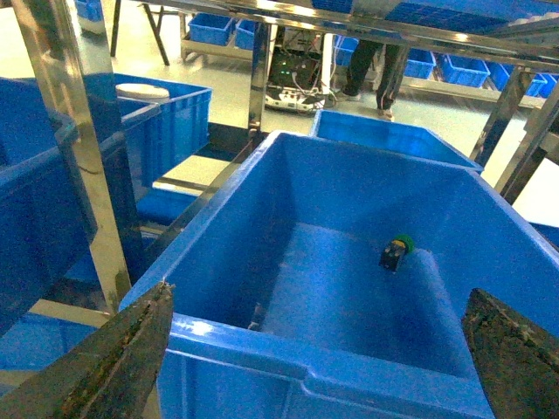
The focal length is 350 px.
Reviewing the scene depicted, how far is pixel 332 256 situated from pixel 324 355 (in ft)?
1.363

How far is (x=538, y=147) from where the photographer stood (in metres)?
0.880

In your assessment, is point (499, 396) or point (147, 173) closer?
point (499, 396)

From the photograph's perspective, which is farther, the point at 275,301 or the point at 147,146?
the point at 147,146

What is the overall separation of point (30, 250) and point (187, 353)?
0.295 meters

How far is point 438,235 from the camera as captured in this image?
636mm

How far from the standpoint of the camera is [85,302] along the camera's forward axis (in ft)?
1.406

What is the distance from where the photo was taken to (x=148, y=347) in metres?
0.084

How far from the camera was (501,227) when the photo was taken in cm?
44.2

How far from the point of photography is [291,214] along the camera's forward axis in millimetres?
675

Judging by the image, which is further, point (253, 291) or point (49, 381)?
point (253, 291)

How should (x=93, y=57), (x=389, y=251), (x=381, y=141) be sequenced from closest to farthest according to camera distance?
(x=93, y=57) → (x=389, y=251) → (x=381, y=141)

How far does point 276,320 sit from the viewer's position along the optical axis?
1.484 feet

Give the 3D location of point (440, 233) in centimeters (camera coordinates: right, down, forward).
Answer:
(28.0, 3.1, 63.0)

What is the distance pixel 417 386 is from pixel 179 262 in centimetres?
16.9

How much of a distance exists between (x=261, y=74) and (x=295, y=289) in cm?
66.3

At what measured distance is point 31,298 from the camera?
0.402 metres

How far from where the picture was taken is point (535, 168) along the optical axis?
0.905m

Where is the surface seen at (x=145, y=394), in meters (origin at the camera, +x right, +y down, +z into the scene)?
(-0.034, 0.043, 0.084)

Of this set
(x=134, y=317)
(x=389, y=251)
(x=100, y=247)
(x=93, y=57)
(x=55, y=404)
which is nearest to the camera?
(x=55, y=404)

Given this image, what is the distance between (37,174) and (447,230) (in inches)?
23.45

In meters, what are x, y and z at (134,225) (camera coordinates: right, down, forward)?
(-0.157, 0.010, 0.364)

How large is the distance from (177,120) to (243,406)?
2.382 feet
